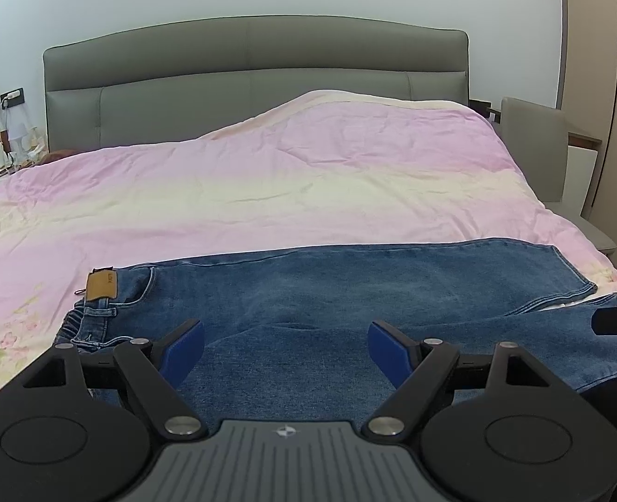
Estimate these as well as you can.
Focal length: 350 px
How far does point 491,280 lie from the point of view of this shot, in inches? Depth: 20.7 in.
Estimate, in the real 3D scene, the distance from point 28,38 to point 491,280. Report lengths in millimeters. That's roughly 1943 mm.
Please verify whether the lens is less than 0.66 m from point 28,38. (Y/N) N.
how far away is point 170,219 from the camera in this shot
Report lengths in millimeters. Maybe 647 mm.
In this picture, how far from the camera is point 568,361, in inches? Its depth is about 14.2 in.
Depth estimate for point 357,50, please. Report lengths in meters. About 1.196 m.
